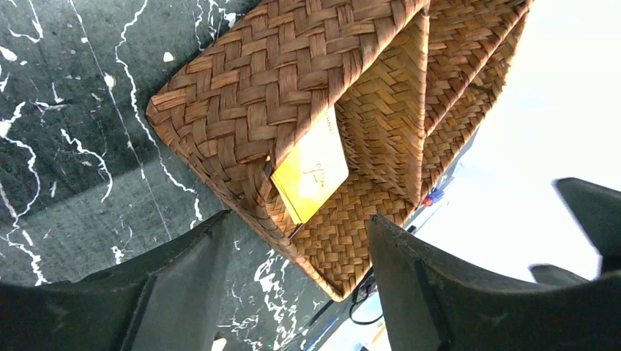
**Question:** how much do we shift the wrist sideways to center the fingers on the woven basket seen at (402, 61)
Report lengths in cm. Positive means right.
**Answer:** 5.5

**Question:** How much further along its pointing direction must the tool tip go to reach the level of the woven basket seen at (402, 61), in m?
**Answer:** 0.075

